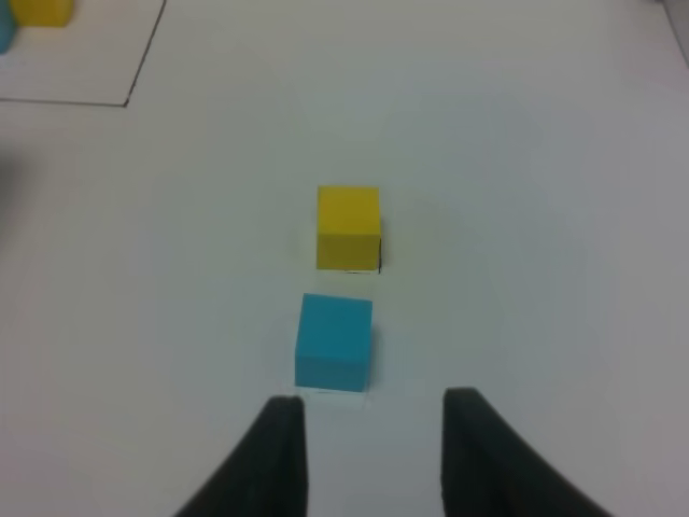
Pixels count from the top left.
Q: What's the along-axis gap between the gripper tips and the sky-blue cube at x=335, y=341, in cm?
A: 22.0 centimeters
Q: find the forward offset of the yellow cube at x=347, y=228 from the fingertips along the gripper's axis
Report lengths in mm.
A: 289 millimeters
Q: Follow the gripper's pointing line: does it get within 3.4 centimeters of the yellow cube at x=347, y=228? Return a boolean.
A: False
